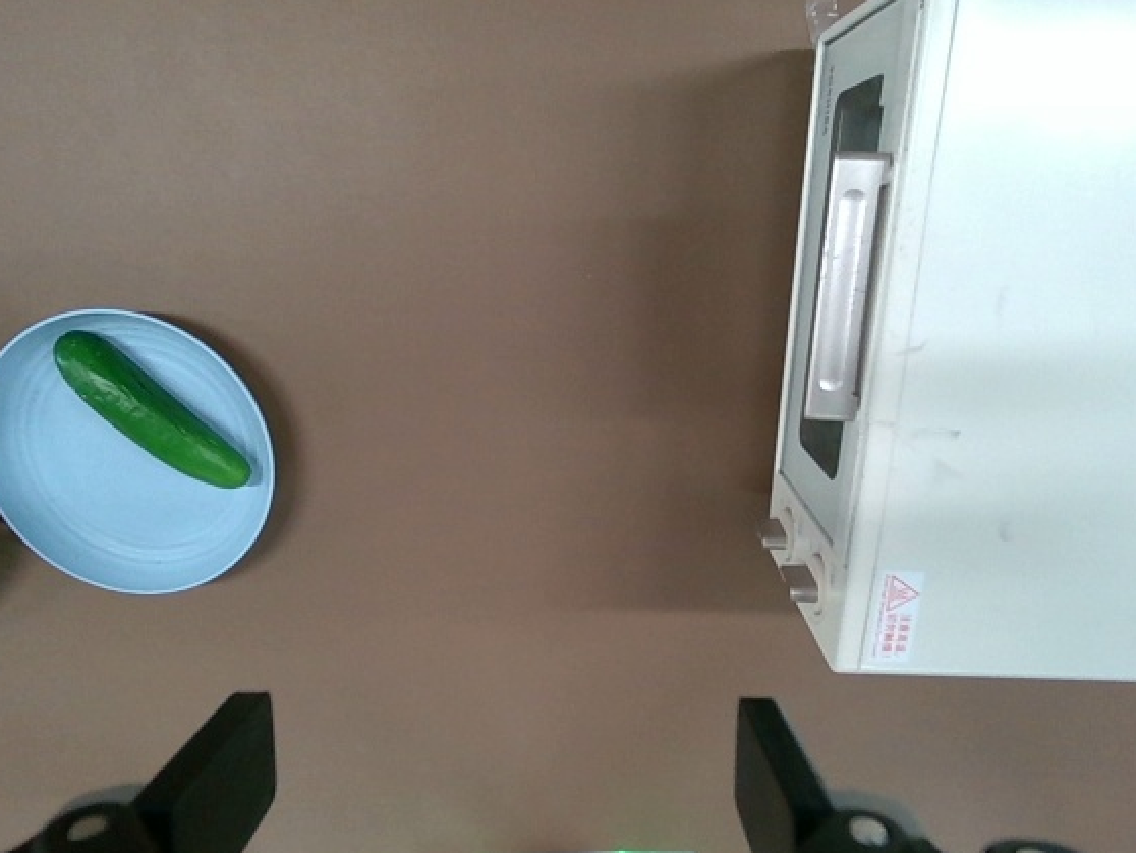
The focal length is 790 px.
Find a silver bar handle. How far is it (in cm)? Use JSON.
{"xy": [860, 174], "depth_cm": 37.5}
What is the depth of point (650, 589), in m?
0.648
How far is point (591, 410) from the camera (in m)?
0.605
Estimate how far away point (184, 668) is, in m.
0.666
